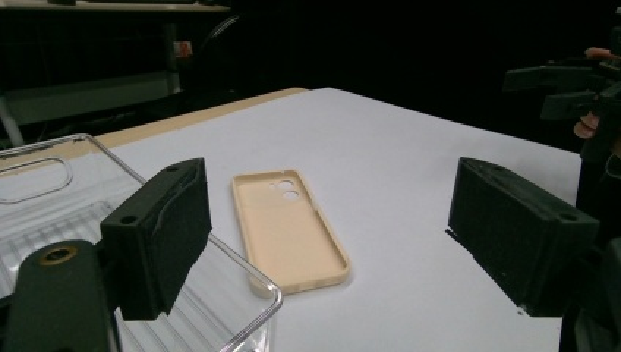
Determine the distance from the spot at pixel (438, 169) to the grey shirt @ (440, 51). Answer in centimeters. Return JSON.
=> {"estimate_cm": null}
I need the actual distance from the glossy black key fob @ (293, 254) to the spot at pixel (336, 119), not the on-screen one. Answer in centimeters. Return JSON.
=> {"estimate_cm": null}
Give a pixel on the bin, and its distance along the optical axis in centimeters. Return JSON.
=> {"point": [43, 191], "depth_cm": 28.4}
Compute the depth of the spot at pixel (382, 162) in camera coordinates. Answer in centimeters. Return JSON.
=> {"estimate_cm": 44.2}
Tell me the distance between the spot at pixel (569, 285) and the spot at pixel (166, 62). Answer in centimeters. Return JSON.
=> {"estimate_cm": 197.5}
